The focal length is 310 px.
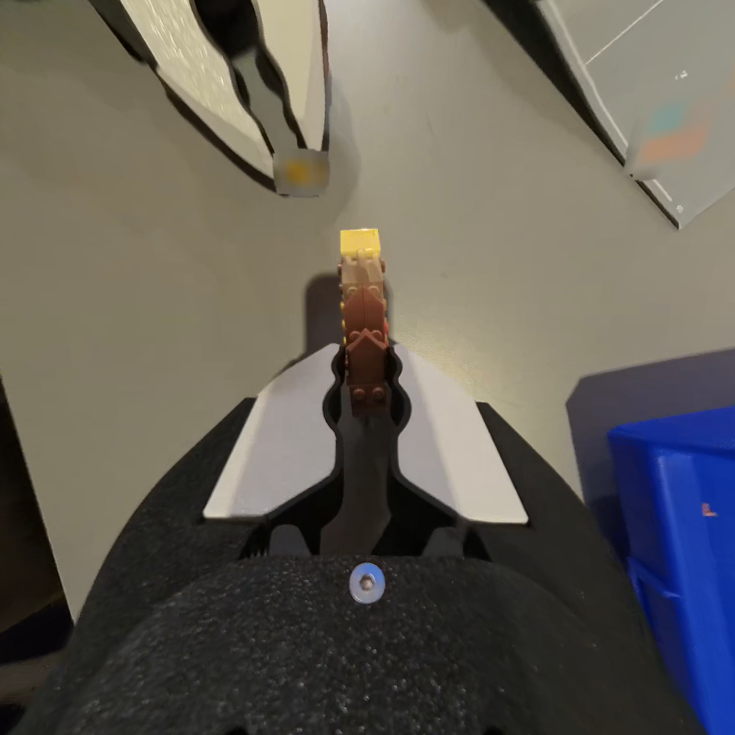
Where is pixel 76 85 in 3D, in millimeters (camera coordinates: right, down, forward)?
(-174, -168, 184)

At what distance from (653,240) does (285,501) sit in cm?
22.0

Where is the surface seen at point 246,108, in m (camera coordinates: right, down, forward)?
(-0.053, -0.113, 0.134)

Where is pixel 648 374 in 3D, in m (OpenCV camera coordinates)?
(0.153, 0.004, 0.168)

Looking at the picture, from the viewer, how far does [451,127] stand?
0.17 m

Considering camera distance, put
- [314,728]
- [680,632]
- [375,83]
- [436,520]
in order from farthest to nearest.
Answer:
1. [375,83]
2. [680,632]
3. [436,520]
4. [314,728]

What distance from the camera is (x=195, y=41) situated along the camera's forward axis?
0.12m

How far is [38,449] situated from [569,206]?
1.132 ft

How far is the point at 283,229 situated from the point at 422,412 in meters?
0.14

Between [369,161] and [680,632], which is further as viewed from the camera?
[369,161]

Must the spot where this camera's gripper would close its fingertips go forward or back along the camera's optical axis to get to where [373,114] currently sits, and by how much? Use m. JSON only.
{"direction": "forward", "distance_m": 0.029}

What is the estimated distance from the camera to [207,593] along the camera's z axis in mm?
48

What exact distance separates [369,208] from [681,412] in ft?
0.67

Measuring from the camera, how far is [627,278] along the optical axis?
167mm

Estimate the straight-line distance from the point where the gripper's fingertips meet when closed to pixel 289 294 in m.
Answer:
0.07

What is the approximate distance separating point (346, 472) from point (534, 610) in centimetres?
14.0

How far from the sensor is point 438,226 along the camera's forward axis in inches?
6.82

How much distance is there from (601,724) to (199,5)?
28.1 centimetres

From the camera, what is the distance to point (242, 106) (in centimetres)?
13.1

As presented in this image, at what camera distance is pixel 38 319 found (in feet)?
0.62

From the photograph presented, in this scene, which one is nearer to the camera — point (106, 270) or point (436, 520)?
point (436, 520)

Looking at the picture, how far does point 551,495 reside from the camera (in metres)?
0.07

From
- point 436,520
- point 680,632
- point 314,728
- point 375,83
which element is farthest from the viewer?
point 375,83

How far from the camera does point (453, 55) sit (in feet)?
0.56

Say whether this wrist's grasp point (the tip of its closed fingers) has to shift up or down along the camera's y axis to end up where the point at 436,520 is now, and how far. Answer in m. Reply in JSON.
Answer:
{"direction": "down", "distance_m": 0.042}

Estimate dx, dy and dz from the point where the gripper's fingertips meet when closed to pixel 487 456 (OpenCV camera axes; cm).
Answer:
(3.1, 3.1, -6.7)

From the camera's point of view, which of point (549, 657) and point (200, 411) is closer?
point (549, 657)
